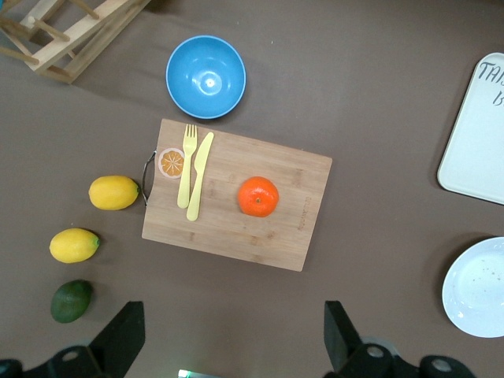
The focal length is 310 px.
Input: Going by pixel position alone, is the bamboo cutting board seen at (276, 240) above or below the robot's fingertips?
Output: In the frame, the bamboo cutting board seen at (276, 240) is above the robot's fingertips.
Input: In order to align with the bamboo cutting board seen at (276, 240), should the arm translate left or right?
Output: Right.
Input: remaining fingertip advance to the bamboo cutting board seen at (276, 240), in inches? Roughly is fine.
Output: 17in.
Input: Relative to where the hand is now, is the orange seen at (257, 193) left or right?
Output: Hmm, right.
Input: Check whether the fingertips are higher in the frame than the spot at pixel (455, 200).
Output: No.
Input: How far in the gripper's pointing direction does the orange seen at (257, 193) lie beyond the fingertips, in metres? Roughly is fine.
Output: Around 0.37m forward.
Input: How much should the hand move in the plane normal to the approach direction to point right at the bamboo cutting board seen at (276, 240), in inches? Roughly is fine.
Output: You'd move 2in right and 3in down.
